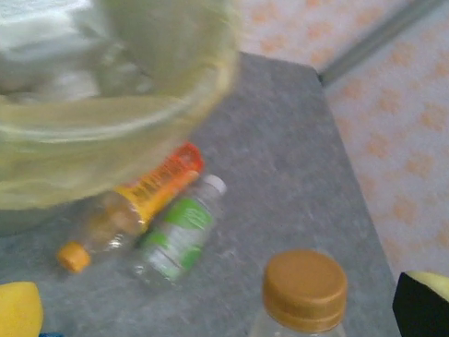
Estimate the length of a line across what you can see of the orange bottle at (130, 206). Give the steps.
True span ~ 20.1 cm
Opposite edges: (72, 271), (188, 143)
Span in the image = sqrt((188 - 72)**2 + (271 - 143)**2) = 173 px
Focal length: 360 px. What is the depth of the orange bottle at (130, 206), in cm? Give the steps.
Depth = focal length * true span / span in the image = 360 * 20.1 / 173 = 41.8 cm
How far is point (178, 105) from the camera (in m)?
0.195
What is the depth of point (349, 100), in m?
0.817
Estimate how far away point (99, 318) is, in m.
0.386
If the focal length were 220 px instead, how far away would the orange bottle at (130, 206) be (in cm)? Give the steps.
Depth = focal length * true span / span in the image = 220 * 20.1 / 173 = 25.6 cm
